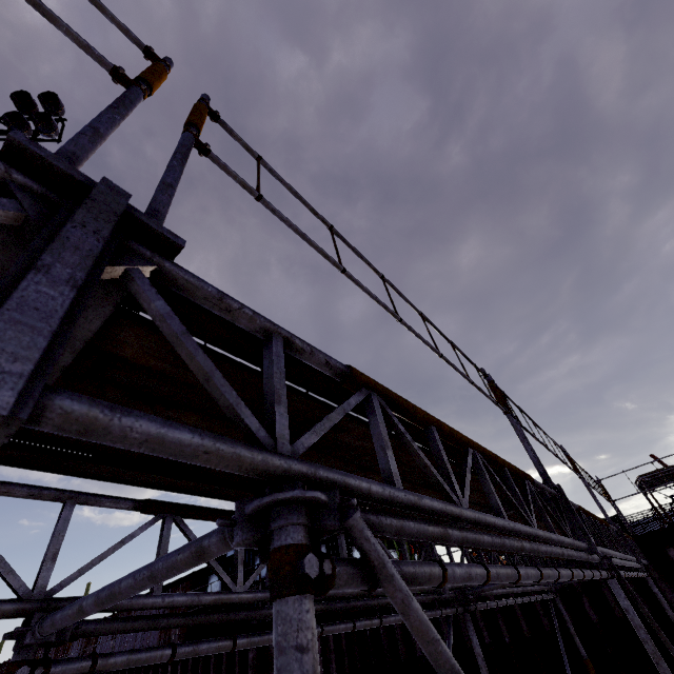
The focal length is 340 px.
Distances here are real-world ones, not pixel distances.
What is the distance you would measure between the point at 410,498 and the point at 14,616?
159 cm

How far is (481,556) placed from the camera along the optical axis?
4621 mm

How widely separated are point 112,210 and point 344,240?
1827 millimetres

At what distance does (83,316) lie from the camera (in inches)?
35.7

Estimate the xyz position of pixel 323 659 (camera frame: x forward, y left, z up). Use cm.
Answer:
(880, 34, -843)

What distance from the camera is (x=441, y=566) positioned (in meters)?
1.02

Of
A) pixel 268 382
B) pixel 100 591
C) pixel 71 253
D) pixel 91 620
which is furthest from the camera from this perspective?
pixel 91 620

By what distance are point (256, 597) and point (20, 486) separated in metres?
1.38

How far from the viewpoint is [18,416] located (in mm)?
426

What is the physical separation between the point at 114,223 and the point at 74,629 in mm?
1755

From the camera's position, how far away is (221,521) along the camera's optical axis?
2.42 ft

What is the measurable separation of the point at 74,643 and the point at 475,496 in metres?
26.3

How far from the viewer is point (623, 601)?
298 centimetres

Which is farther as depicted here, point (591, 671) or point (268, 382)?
point (591, 671)

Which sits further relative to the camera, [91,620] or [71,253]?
[91,620]

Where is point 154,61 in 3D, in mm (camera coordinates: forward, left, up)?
(1551, 841, 1267)

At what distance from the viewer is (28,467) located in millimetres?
1480

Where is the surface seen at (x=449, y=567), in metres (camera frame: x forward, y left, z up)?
(1.06, -0.35, -0.73)

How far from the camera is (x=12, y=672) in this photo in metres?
1.24

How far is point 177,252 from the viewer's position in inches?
33.1

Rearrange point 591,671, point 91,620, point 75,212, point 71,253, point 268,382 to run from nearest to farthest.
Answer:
point 71,253, point 75,212, point 268,382, point 91,620, point 591,671

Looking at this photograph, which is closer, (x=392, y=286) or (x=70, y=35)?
(x=70, y=35)

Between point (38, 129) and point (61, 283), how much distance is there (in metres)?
12.4
